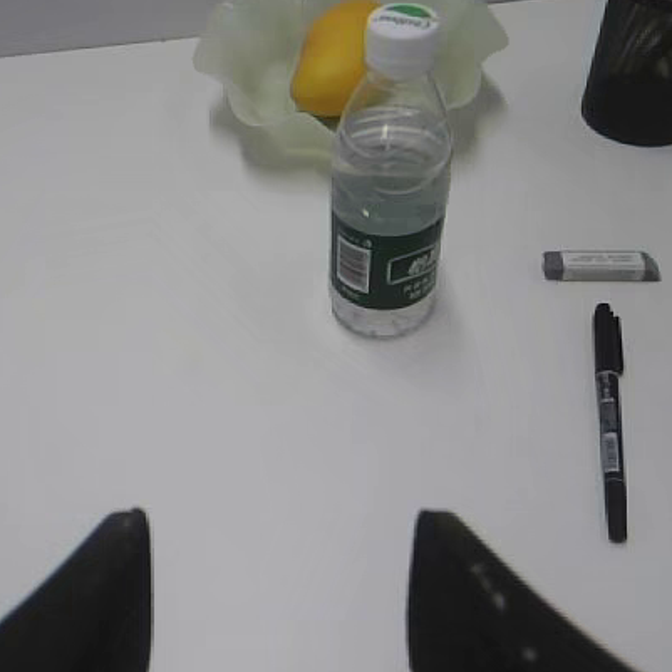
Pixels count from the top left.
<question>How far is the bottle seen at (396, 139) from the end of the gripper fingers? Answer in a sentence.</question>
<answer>The distance separating the bottle seen at (396, 139) from the fingertips is 284 millimeters.</answer>
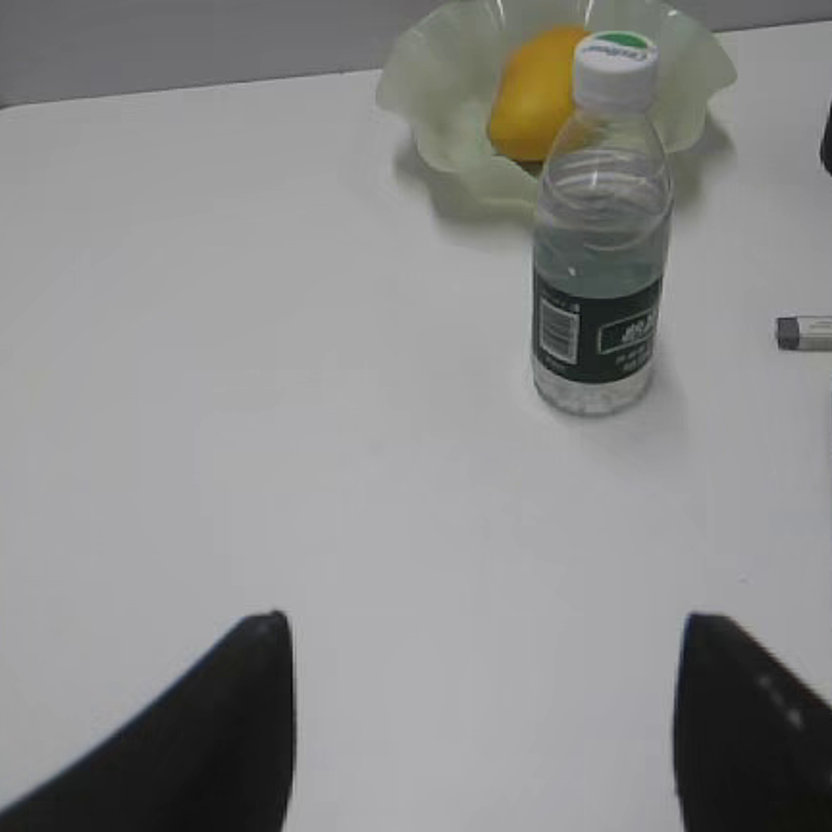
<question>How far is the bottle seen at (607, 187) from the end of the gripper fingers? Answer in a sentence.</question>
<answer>The distance separating the bottle seen at (607, 187) from the fingertips is 283 millimeters.</answer>
